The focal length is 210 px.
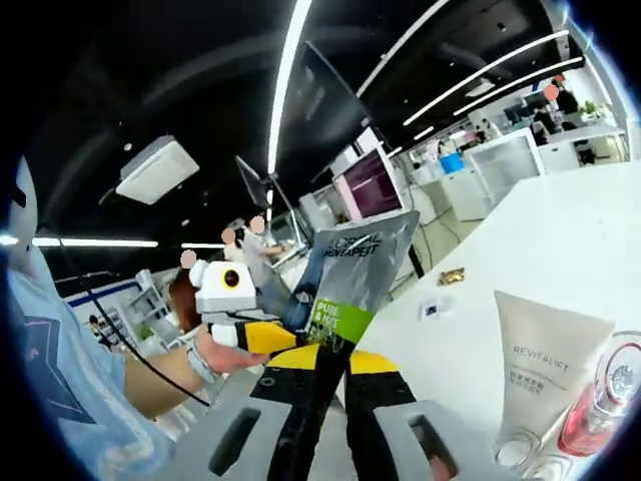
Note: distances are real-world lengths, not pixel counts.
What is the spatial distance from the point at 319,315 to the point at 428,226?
3685mm

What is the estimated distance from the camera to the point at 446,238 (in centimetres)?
255.6

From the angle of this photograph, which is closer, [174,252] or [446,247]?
[446,247]

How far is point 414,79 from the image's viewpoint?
9.027 feet

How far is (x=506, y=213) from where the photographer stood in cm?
52.8

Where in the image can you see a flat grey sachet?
(350, 277)

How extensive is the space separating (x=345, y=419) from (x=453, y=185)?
118.27 inches

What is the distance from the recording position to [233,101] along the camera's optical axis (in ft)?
5.597

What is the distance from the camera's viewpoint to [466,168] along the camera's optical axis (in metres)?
2.196

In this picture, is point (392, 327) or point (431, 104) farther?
point (431, 104)

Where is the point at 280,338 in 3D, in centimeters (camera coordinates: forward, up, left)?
(14.9, -6.7, 4.1)

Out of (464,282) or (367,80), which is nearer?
(464,282)

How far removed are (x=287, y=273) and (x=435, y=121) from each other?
5120mm

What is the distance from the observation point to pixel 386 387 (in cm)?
6.6

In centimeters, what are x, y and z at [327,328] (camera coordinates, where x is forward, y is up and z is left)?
(12.2, -4.7, 0.4)

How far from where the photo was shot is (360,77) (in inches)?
95.93

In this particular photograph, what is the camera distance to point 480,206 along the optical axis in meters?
2.256

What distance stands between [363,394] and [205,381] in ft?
0.989

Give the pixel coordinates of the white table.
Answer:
(561, 251)
